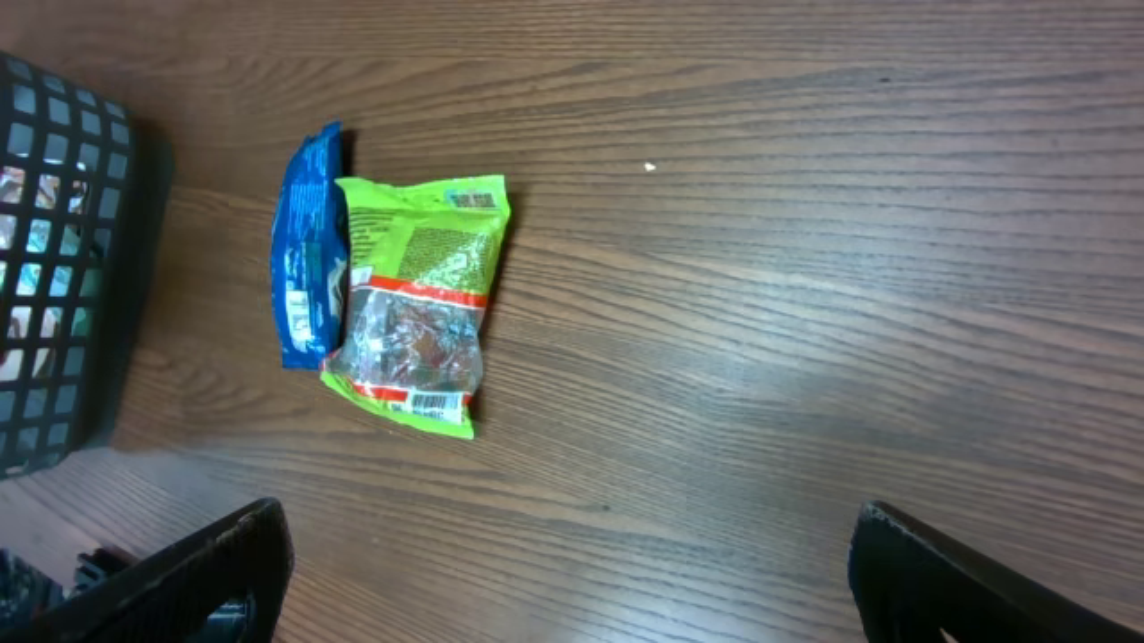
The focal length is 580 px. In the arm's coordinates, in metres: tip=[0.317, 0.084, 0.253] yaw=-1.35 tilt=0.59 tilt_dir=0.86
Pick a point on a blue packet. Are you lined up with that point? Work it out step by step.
Blue packet: pixel (308, 238)
Where the gripper would land: (736, 395)
Gap right in the image ≈ -0.299 m
Gap up in the image ≈ 0.105 m
Image right, in the arm's axes = (cos(yaw), sin(yaw)) = (cos(-1.35), sin(-1.35)) = (0.219, -0.976)
Image up, in the arm's axes = (-sin(yaw), cos(yaw)) = (0.976, 0.219)
Move = gap right × image right + gap up × image up = -0.299 × (0.219, -0.976) + 0.105 × (0.976, 0.219) = (0.037, 0.315) m
Goal = tip + move = (0.317, 0.084) + (0.037, 0.315) = (0.354, 0.399) m
Distance to move = √(0.037² + 0.315²) = 0.317 m
Lined up (within 0.02 m)? 0.317 ≥ 0.02, so no
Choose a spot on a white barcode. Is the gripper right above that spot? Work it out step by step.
White barcode: pixel (435, 404)
Where the gripper would land: (736, 395)
Gap right in the image ≈ -0.197 m
Gap up in the image ≈ -0.013 m
Image right, in the arm's axes = (cos(yaw), sin(yaw)) = (cos(-1.35), sin(-1.35)) = (0.219, -0.976)
Image up, in the arm's axes = (-sin(yaw), cos(yaw)) = (0.976, 0.219)
Move = gap right × image right + gap up × image up = -0.197 × (0.219, -0.976) + (-0.013) × (0.976, 0.219) = (-0.056, 0.189) m
Goal = tip + move = (0.317, 0.084) + (-0.056, 0.189) = (0.261, 0.273) m
Distance to move = √((-0.056)² + 0.189²) = 0.197 m
Lined up (within 0.02 m)? 0.197 ≥ 0.02, so no
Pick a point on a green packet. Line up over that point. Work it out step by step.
Green packet: pixel (426, 229)
Where the gripper would land: (736, 395)
Gap right in the image ≈ -0.202 m
Gap up in the image ≈ 0.107 m
Image right, in the arm's axes = (cos(yaw), sin(yaw)) = (cos(-1.35), sin(-1.35)) = (0.219, -0.976)
Image up, in the arm's axes = (-sin(yaw), cos(yaw)) = (0.976, 0.219)
Move = gap right × image right + gap up × image up = -0.202 × (0.219, -0.976) + 0.107 × (0.976, 0.219) = (0.060, 0.221) m
Goal = tip + move = (0.317, 0.084) + (0.060, 0.221) = (0.377, 0.305) m
Distance to move = √(0.060² + 0.221²) = 0.229 m
Lined up to begin with (within 0.02 m)? 0.229 ≥ 0.02, so no
